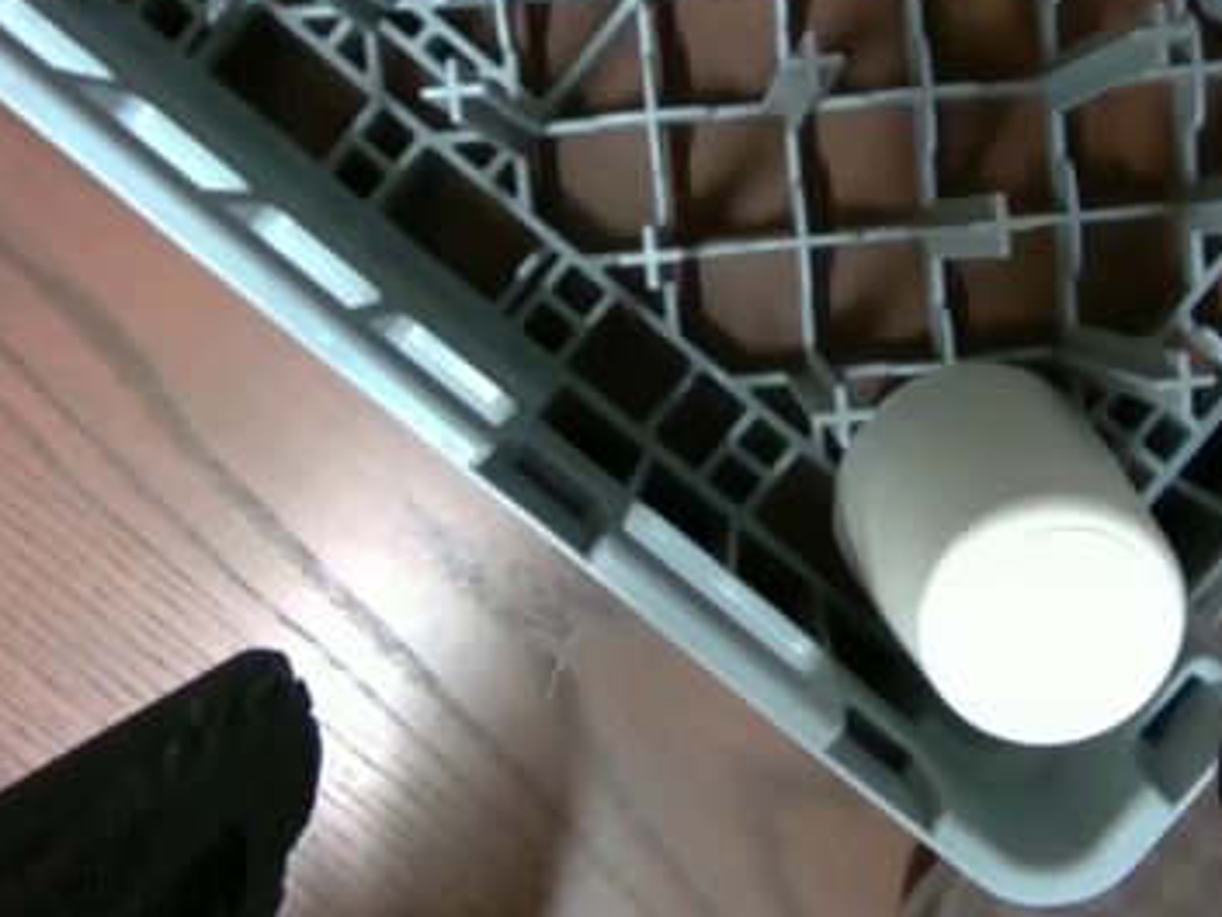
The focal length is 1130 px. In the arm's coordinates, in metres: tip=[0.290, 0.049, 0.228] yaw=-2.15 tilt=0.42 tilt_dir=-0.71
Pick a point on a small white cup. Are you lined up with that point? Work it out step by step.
Small white cup: at (1005, 547)
Spot straight below the gripper: (702, 409)
Error right in the picture ≈ 0.060 m
Error up in the picture ≈ -0.017 m
Picture right, in the arm's axes = (cos(yaw), sin(yaw)) = (cos(-2.15), sin(-2.15)) = (-0.547, -0.837)
Picture up, in the arm's axes = (-sin(yaw), cos(yaw)) = (0.837, -0.547)
Move = error right × picture right + error up × picture up = 0.060 × (-0.547, -0.837) + (-0.017) × (0.837, -0.547) = (-0.047, -0.041) m
Target = tip + move = (0.290, 0.049) + (-0.047, -0.041) = (0.243, 0.008) m
Distance to move = √((-0.047)² + (-0.041)²) = 0.062 m
Lined up (within 0.02 m)? 0.062 ≥ 0.02, so no
